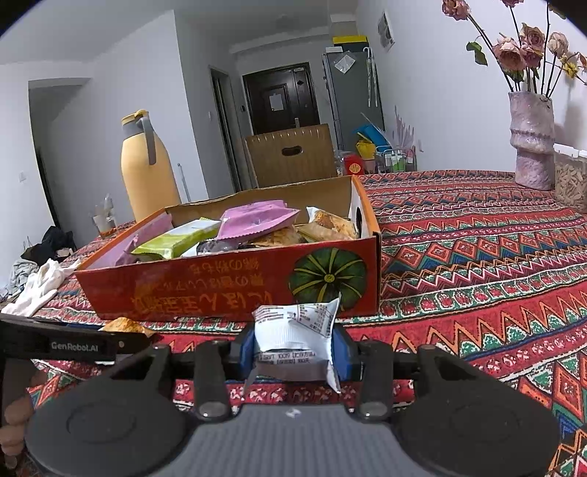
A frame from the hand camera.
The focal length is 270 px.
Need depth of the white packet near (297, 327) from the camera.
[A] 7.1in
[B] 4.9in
B
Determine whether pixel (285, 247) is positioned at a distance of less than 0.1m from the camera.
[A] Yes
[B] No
B
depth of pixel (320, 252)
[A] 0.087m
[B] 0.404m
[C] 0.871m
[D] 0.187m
D
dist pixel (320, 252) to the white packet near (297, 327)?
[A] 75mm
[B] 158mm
A
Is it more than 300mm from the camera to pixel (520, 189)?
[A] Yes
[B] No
A
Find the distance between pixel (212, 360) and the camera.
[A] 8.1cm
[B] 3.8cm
A
